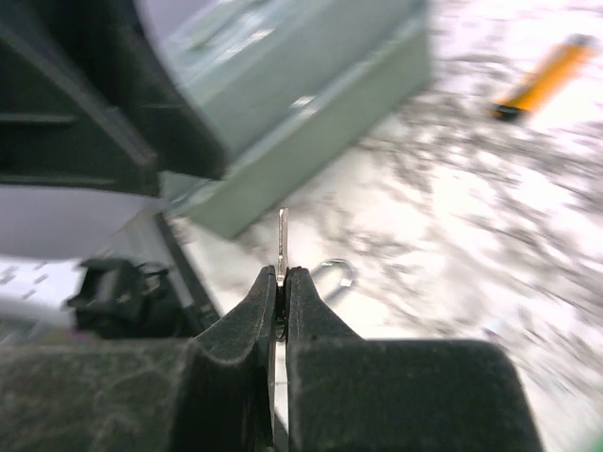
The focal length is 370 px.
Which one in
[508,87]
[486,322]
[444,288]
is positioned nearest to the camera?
[486,322]

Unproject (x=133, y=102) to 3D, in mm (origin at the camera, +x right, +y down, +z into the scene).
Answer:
(-78, -58, 167)

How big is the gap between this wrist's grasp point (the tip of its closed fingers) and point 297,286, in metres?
0.032

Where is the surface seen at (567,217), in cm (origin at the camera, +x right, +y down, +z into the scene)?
(25.4, -1.0, 35.2)

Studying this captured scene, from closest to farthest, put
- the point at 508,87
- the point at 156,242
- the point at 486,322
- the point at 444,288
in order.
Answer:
the point at 486,322 → the point at 444,288 → the point at 508,87 → the point at 156,242

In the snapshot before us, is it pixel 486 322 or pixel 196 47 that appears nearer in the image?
pixel 486 322

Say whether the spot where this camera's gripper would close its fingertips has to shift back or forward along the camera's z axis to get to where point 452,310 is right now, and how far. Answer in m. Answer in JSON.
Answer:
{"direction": "forward", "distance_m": 0.209}

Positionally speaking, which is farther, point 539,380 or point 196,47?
point 196,47

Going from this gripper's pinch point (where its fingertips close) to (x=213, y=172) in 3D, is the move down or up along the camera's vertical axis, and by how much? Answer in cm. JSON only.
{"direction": "up", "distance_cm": 4.5}

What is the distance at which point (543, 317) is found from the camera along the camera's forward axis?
0.320m

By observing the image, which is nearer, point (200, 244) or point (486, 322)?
point (486, 322)

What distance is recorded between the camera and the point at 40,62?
12.5 cm

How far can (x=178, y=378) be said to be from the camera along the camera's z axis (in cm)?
3.3

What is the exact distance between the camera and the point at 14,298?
37.2cm

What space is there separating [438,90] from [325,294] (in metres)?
0.326

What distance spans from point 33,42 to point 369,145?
0.437m

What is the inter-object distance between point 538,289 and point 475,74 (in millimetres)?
314

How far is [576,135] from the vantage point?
15.38 inches

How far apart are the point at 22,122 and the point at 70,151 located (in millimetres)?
20

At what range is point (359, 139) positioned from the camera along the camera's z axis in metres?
0.536

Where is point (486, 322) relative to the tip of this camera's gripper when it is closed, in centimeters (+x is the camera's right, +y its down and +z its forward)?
(17.4, 6.7, 19.0)

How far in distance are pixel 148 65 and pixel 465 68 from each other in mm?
482

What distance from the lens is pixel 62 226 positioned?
654 mm

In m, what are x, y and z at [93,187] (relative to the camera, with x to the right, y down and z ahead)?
(-0.077, -0.015, 0.135)

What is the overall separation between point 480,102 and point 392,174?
14.6cm

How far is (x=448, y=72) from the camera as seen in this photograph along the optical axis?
52.5cm

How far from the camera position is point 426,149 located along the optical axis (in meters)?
0.472
